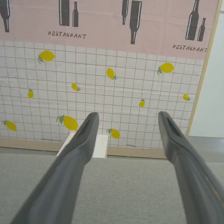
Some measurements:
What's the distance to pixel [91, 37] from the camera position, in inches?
roughly 28.5 inches
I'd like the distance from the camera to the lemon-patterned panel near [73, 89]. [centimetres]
roughly 82.6 centimetres
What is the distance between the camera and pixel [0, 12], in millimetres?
roughly 696 millimetres
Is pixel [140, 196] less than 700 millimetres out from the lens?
yep
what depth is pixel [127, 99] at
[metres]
roughly 0.832 metres
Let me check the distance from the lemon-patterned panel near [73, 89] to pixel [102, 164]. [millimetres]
roughly 546 millimetres
